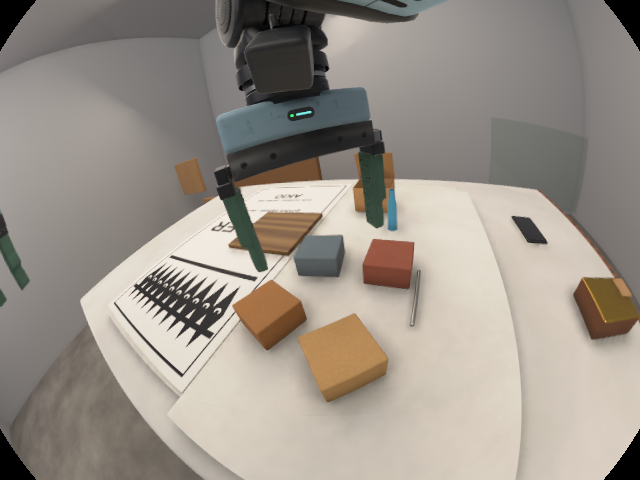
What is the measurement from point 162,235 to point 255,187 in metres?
0.621

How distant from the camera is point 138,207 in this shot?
80.90 inches

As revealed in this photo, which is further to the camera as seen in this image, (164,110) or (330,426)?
(164,110)

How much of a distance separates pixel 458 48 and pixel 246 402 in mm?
2906

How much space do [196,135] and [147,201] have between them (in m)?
1.228

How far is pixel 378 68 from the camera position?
6.093 feet

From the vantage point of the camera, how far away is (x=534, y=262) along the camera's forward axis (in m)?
0.373

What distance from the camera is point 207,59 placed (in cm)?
236.3

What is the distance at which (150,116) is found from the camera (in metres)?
1.953

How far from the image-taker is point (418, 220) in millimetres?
595

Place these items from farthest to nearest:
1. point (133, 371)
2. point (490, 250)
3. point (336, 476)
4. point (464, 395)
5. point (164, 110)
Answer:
point (164, 110) → point (490, 250) → point (133, 371) → point (464, 395) → point (336, 476)

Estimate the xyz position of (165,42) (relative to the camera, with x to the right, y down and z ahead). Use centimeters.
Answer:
(-216.9, -277.3, 170.6)

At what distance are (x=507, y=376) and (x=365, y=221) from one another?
527 millimetres

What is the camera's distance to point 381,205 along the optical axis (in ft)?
0.680

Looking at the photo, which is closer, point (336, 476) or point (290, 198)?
point (336, 476)

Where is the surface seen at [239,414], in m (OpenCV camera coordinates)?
(-0.111, 0.240, 0.229)

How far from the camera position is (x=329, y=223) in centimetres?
66.7

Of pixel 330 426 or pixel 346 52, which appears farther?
pixel 346 52

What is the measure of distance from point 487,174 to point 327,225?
7.925 ft

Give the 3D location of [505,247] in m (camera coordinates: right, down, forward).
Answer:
(0.489, 0.020, 0.448)

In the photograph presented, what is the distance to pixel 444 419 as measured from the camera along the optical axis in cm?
18.0

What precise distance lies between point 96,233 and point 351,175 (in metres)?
3.123

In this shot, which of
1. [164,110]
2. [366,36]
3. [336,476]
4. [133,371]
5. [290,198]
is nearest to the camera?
[336,476]
